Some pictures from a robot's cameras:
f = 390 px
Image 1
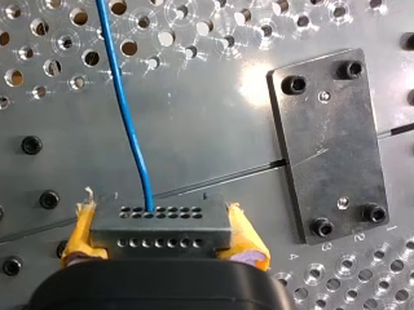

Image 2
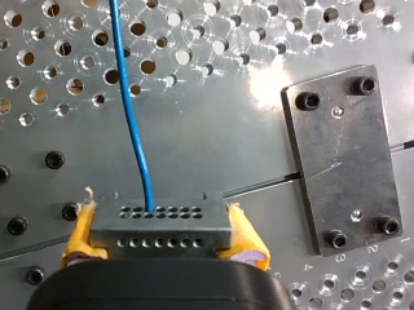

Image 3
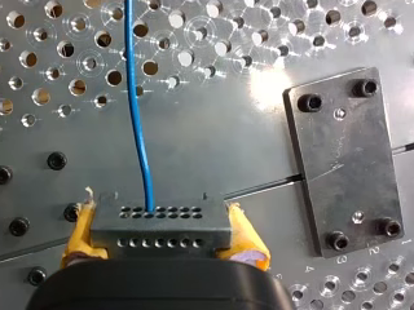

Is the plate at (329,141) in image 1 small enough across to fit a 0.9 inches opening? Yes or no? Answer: no
